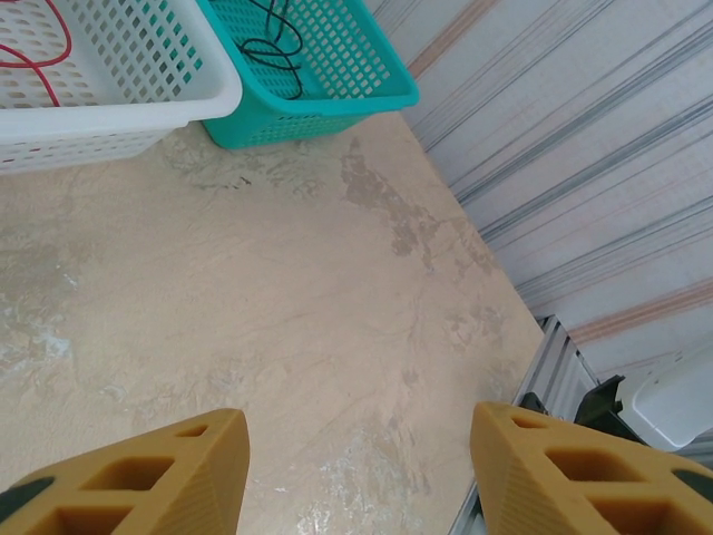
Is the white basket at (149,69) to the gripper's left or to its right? The answer is left.
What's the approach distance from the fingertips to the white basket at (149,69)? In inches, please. Approximately 11.5 in.
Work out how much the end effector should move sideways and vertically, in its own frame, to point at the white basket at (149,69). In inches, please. It's 6.2 in left and 2.4 in up in the gripper's frame.
